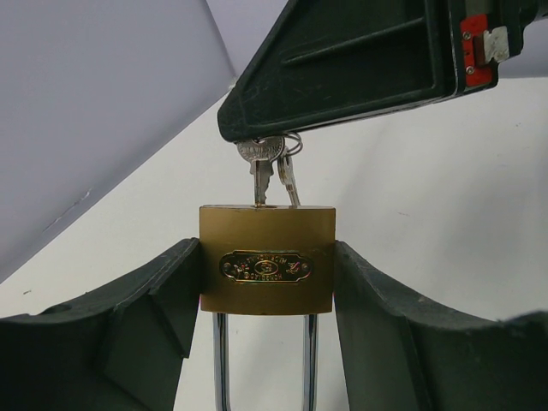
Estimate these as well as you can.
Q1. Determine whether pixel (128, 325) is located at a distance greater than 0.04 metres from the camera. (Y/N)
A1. Y

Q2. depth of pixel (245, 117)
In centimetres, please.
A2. 12.6

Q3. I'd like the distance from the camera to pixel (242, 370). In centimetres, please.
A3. 28.4

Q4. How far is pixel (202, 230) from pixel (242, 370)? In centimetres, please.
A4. 19.4

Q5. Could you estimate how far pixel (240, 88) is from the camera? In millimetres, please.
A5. 126

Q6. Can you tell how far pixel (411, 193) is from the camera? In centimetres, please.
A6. 37.2

